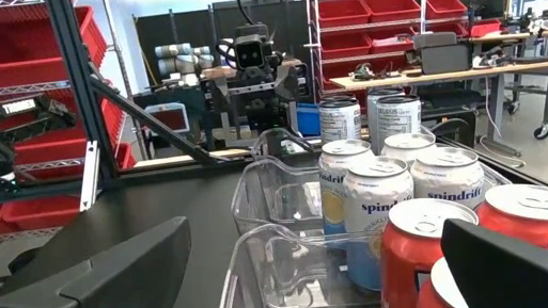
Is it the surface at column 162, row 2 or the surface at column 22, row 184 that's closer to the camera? surface at column 22, row 184
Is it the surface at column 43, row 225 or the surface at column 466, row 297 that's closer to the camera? surface at column 466, row 297
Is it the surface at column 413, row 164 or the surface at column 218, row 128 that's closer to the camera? surface at column 413, row 164
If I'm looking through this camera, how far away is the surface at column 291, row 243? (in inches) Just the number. 12.3
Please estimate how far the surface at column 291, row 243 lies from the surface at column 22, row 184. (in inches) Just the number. 27.5
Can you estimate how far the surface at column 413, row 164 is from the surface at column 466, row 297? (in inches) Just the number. 10.1
